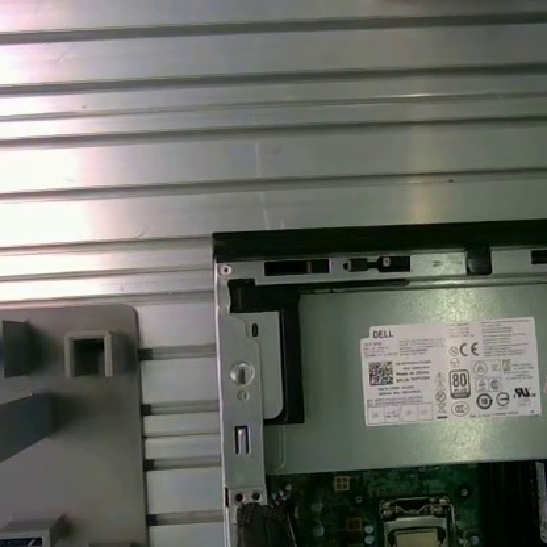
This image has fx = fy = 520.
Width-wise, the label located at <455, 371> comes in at 41 mm.
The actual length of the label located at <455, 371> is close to 76 mm.
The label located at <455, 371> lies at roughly 222 mm from the camera.
